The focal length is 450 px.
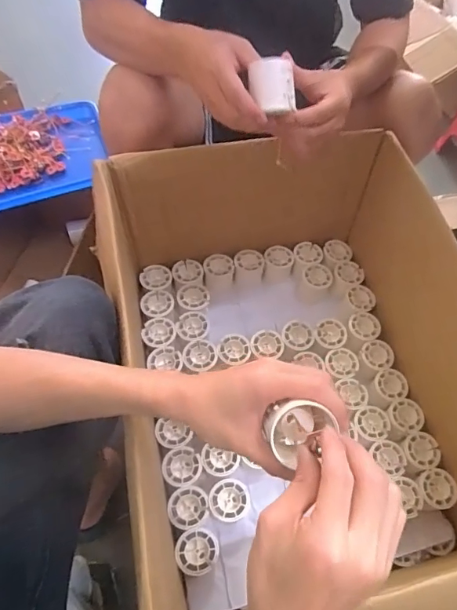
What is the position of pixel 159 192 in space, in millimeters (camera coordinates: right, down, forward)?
(-100, -164, 699)

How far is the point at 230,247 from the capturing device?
81.8 cm

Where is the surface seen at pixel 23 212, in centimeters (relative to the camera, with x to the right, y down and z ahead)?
(-46.0, -20.1, 107.1)

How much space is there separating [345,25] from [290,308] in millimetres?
557

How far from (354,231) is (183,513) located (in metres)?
0.535

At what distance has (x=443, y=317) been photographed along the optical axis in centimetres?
73.0

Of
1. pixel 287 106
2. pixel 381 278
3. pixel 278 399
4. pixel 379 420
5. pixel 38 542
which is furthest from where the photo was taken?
pixel 381 278

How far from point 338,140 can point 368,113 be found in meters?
0.132

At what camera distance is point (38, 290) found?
0.471 meters

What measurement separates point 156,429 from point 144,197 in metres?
0.350

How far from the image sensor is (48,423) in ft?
1.315

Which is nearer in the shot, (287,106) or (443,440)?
(287,106)

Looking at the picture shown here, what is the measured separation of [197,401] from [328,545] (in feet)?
0.501

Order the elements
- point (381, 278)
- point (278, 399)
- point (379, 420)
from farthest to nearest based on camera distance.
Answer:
point (381, 278)
point (379, 420)
point (278, 399)

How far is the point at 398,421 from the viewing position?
655mm

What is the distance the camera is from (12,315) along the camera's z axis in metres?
0.462

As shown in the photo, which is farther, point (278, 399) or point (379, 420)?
point (379, 420)

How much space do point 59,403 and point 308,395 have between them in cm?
21.0

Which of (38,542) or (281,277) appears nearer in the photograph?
(38,542)

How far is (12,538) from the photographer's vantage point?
0.443 metres

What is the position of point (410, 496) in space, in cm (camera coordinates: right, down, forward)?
(25.8, 27.2, 59.1)

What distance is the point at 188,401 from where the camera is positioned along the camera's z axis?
0.350 meters

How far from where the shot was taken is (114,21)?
0.640 metres
